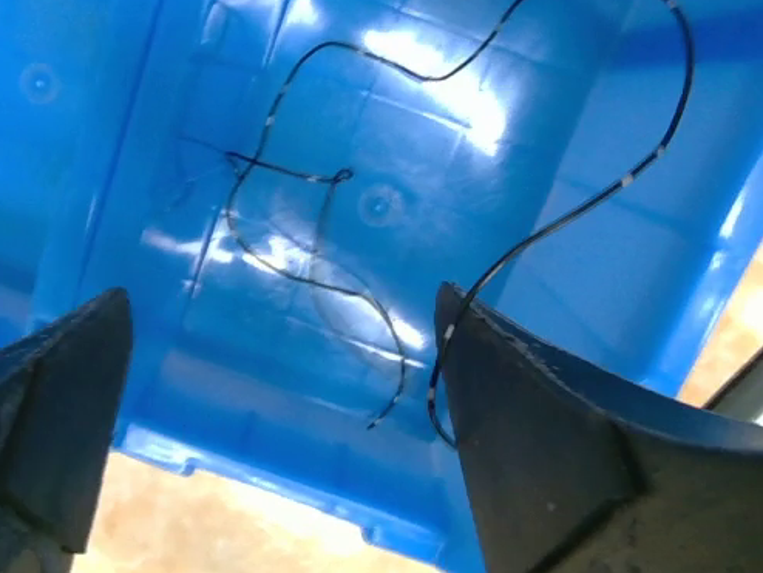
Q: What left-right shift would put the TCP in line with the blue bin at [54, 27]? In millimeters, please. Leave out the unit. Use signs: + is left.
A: 99
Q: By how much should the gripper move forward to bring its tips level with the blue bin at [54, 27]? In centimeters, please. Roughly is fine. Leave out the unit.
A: 14
